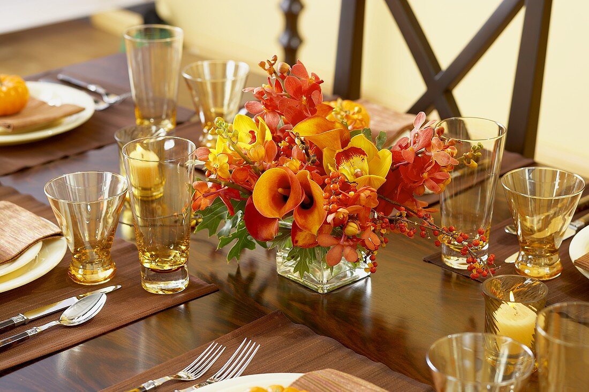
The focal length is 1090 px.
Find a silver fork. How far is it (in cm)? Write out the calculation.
Location: (188, 370)
Opposite edges: (127, 391), (224, 350)
Apparent size = √((224 − 127)² + (391 − 350)²) = 105 px
Actual size ≈ 10.5 cm
Depth = focal length × actual size ÷ apparent size = 1090 × 10.5 ÷ 105 = 109.0 cm
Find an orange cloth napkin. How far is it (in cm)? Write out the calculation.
Location: (333, 382)
Opposite edges: (292, 383), (385, 390)
Apparent size = √((385 − 292)² + (390 − 383)²) = 93 px
Actual size ≈ 8.5 cm
Depth = focal length × actual size ÷ apparent size = 1090 × 8.5 ÷ 93 = 99.6 cm
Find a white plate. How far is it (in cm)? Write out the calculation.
Location: (253, 381)
Opposite edges: (198, 388), (302, 374)
Apparent size = √((302 − 198)² + (388 − 374)²) = 105 px
Actual size ≈ 9.9 cm
Depth = focal length × actual size ÷ apparent size = 1090 × 9.9 ÷ 105 = 102.8 cm
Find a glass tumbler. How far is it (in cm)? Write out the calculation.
Location: (161, 208)
Opposite edges: (158, 137), (165, 292)
Apparent size = √((165 − 158)² + (292 − 137)²) = 155 px
Actual size ≈ 17.4 cm
Depth = focal length × actual size ÷ apparent size = 1090 × 17.4 ÷ 155 = 122.4 cm
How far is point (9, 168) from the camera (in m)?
1.592
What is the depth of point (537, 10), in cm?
167.2
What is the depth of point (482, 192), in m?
1.259
